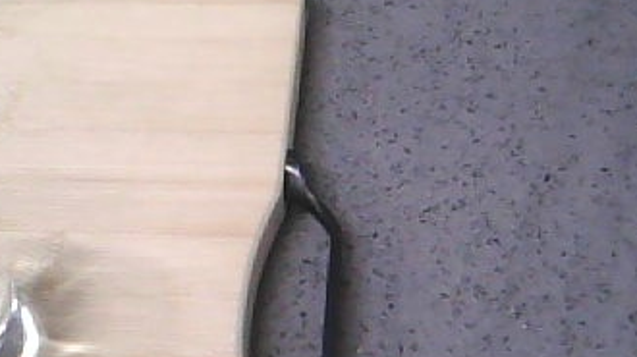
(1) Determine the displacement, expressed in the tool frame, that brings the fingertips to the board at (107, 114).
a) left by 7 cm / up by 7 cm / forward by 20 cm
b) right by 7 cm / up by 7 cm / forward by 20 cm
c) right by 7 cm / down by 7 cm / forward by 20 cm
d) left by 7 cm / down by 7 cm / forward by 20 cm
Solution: d
